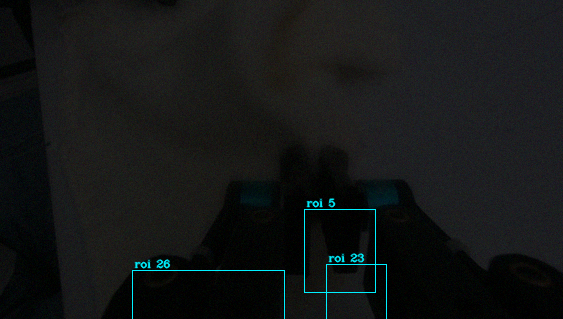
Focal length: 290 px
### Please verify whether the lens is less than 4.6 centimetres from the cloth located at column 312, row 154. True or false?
false

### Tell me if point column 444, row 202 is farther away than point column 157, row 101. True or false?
false

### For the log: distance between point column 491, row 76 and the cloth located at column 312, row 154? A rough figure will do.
about 13 centimetres

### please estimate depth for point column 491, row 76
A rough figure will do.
about 17 centimetres

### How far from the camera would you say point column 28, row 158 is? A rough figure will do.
about 27 centimetres

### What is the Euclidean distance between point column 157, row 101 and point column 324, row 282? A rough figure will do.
about 12 centimetres

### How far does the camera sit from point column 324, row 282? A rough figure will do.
about 11 centimetres

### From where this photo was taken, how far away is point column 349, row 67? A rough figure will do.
about 18 centimetres

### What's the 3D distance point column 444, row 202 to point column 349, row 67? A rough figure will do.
about 10 centimetres

